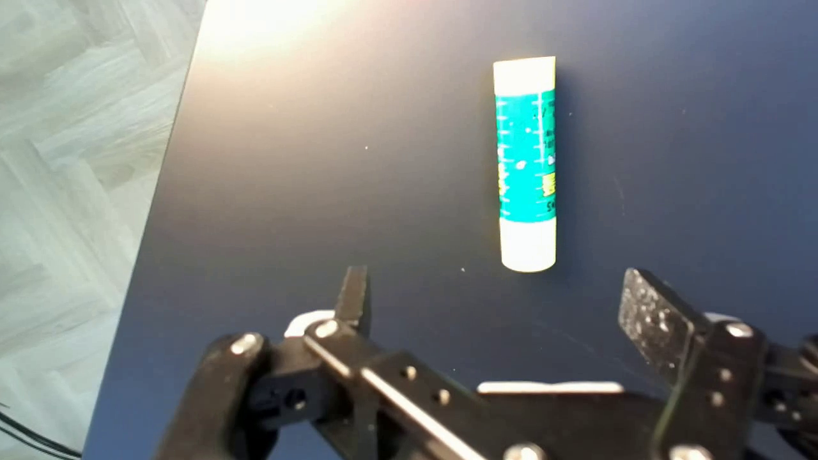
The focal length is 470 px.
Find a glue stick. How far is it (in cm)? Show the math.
Pixel: (527, 160)
Opposite edges: (524, 59), (526, 272)
Size in pixels = √((526 - 524)² + (272 - 59)²) = 213 px
Actual size ≈ 11.6 cm
Distance = focal length · actual size / size in pixels = 470 · 11.6 / 213 = 25.6 cm
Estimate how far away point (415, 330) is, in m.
0.33
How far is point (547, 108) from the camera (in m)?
0.24
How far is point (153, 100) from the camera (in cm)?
111.4
